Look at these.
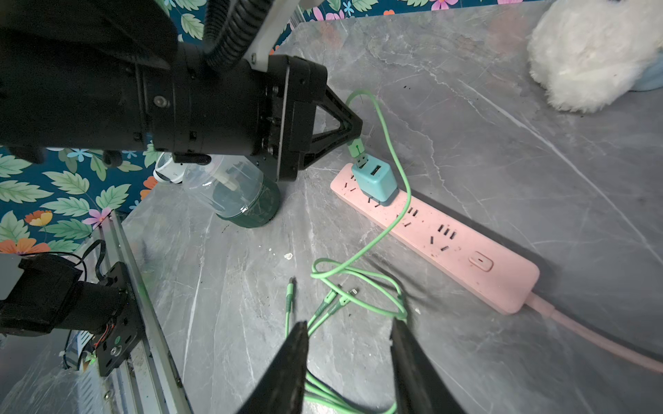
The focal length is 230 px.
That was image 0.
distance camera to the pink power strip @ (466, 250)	8.2 in.
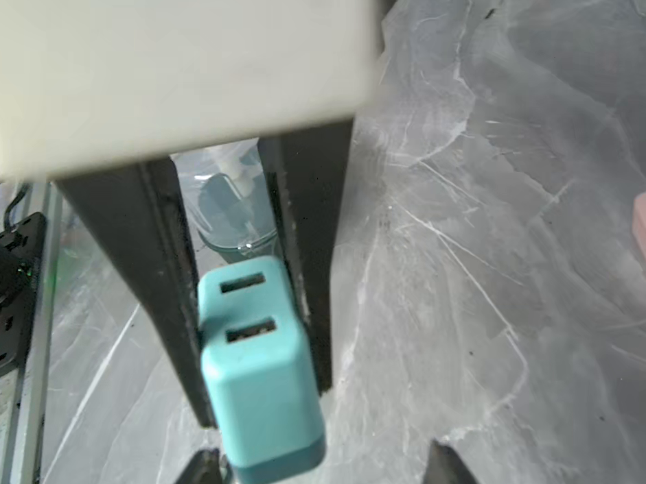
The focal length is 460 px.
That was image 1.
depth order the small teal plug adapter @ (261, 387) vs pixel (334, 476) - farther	Pixel (334, 476).
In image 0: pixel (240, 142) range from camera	5.7 in.
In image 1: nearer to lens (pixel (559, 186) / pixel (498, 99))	Pixel (559, 186).
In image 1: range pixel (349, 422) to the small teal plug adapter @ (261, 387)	7.2 in.
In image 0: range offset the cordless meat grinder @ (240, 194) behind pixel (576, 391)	5.6 in.
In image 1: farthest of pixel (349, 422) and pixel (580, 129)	Pixel (580, 129).
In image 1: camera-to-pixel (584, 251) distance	11.3 in.
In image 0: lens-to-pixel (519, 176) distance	9.7 in.
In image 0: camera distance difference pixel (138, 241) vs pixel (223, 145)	14.1 in.
